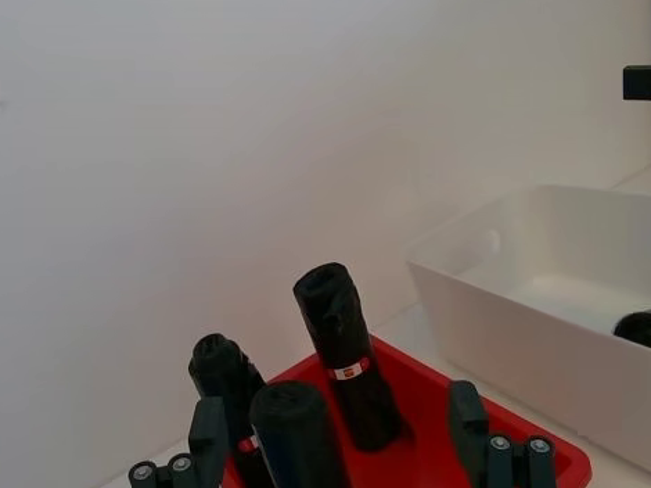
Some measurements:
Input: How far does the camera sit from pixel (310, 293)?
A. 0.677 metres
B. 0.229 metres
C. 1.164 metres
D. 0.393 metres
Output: D. 0.393 metres
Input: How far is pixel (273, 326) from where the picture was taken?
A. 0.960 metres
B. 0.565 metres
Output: B. 0.565 metres
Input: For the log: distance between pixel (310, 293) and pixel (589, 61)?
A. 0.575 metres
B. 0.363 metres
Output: A. 0.575 metres
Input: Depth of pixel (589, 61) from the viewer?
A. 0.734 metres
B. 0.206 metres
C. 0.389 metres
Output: A. 0.734 metres
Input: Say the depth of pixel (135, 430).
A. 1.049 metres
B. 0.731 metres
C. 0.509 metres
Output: C. 0.509 metres
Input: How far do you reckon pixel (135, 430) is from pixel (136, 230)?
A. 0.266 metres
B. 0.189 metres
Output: B. 0.189 metres
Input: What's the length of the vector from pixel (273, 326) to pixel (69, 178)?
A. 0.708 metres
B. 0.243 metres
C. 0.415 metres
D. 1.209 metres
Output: B. 0.243 metres
